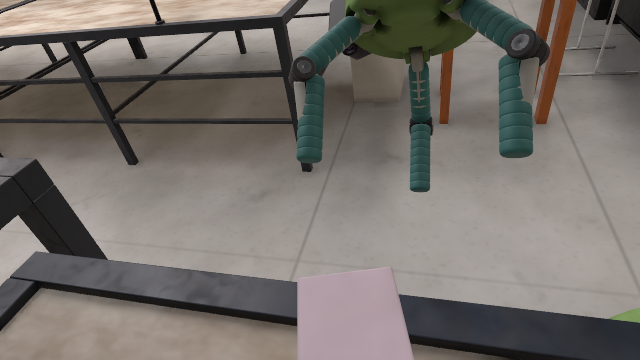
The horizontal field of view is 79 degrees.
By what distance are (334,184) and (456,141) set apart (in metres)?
0.72

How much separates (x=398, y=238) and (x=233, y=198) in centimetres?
86.6

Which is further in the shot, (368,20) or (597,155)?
(597,155)

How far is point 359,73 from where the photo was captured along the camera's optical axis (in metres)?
2.50

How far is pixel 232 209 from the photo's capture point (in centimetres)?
193.1

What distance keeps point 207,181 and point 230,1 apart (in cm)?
94.5

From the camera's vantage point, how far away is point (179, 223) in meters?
1.90

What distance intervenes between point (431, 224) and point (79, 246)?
137.0cm

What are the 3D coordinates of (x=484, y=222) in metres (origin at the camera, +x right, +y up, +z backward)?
(0.690, -0.178, -1.637)

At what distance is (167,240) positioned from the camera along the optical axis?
1.82 metres

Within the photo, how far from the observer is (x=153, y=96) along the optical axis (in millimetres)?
3205

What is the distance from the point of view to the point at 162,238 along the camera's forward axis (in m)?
1.83

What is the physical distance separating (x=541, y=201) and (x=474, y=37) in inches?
80.64

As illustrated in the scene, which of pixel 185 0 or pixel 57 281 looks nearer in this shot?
pixel 57 281

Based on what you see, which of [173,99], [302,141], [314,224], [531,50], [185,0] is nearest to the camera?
[531,50]

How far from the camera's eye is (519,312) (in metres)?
0.33

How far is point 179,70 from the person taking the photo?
360.8 centimetres

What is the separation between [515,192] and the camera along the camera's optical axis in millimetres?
1752

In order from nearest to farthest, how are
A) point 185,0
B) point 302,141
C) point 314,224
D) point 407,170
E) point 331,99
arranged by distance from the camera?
point 302,141, point 314,224, point 407,170, point 185,0, point 331,99

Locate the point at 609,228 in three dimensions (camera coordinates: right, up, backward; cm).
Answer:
(113.0, -18.9, -152.4)

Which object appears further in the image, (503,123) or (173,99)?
(173,99)

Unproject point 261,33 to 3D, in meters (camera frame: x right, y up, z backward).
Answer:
(-0.623, 1.560, -4.159)

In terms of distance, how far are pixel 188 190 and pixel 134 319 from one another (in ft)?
5.90
